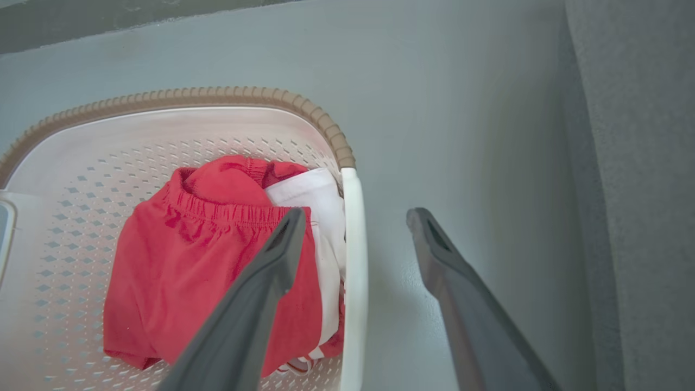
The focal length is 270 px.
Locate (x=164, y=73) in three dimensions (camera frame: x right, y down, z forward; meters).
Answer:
(-0.385, -0.251, 0.540)

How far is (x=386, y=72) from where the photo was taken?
45.2 centimetres

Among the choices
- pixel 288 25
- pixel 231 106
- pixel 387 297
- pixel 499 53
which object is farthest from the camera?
pixel 288 25

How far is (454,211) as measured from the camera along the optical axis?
37.2 centimetres

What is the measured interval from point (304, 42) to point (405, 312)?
494mm

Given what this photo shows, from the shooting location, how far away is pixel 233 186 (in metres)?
0.21

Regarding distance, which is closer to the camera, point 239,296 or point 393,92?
point 239,296

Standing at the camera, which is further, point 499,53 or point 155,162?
point 499,53

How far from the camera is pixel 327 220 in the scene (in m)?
0.21

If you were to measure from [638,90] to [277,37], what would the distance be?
543 mm

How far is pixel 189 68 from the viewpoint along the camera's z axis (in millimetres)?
531

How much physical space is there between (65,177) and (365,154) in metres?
0.34

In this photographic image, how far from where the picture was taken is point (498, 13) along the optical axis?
1.472ft

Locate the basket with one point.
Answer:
(136,136)

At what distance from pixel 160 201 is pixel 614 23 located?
34.9 cm

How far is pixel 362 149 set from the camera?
419mm

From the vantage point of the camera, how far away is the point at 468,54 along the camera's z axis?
0.44m

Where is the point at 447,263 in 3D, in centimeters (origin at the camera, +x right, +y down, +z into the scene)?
(2.9, 2.1, 7.9)
